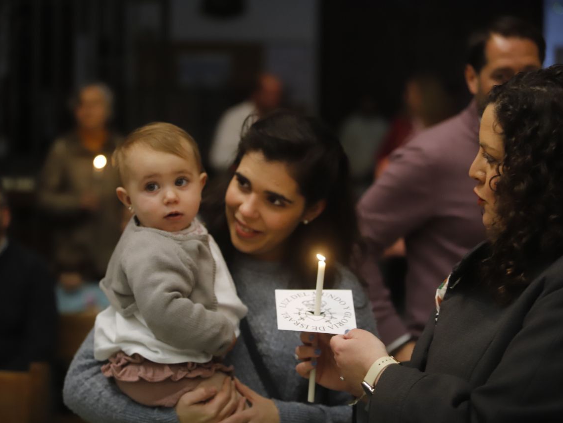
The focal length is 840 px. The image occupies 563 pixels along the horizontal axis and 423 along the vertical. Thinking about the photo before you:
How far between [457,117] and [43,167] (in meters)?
3.12

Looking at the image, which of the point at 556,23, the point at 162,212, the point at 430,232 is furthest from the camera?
the point at 556,23

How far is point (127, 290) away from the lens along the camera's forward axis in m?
2.14

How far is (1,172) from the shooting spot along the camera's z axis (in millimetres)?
7176

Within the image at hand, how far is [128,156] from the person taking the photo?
2.17 metres

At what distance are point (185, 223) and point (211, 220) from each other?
44 cm

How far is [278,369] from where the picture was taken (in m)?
2.44

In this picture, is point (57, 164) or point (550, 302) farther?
point (57, 164)

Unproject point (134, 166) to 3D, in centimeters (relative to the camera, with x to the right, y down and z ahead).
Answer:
(-38, -12, 215)

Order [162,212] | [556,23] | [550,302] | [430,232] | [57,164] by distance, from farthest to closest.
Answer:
[556,23]
[57,164]
[430,232]
[162,212]
[550,302]

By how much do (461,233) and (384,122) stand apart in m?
5.73

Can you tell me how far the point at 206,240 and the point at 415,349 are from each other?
2.08 ft

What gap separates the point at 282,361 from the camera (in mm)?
2449

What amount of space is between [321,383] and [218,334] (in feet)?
1.15

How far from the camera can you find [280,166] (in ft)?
8.23

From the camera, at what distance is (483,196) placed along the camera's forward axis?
185cm

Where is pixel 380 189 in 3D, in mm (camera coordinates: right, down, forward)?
(365, -81, 3099)

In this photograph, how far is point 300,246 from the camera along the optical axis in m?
2.64

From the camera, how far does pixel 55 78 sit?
7.41 metres

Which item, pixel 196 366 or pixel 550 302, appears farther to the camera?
pixel 196 366

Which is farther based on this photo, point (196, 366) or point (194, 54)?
point (194, 54)

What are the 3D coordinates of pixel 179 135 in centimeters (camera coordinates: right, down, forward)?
(-27, -20, 220)

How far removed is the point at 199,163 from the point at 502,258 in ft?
2.82
